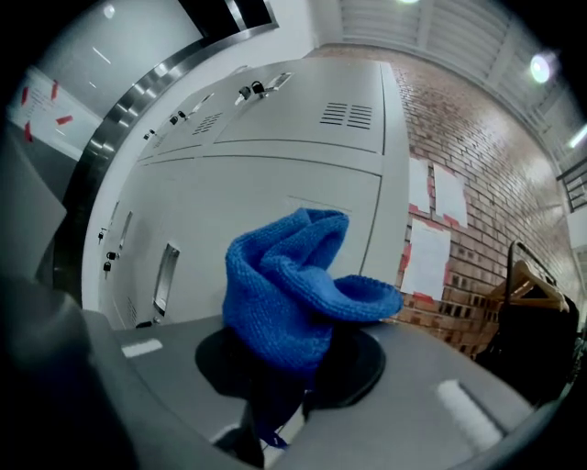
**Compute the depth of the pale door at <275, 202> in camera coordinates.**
Roughly 136 mm.

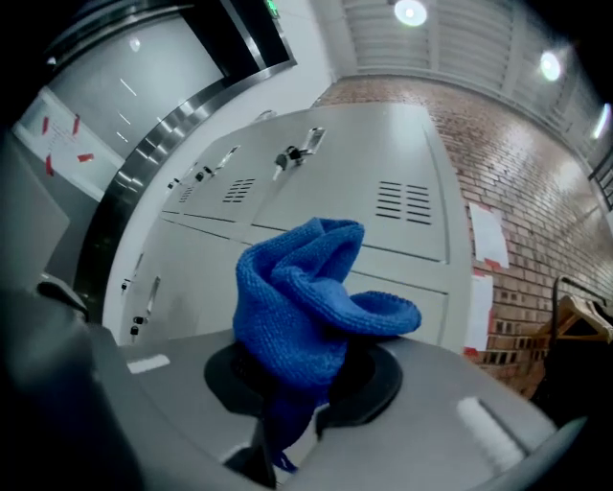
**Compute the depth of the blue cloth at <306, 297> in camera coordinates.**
Roughly 61 mm.

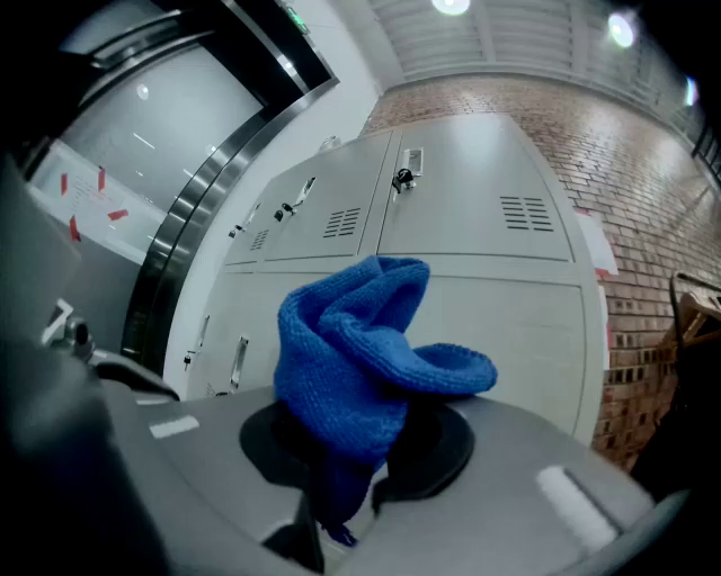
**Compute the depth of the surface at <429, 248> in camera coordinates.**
Roughly 209 mm.

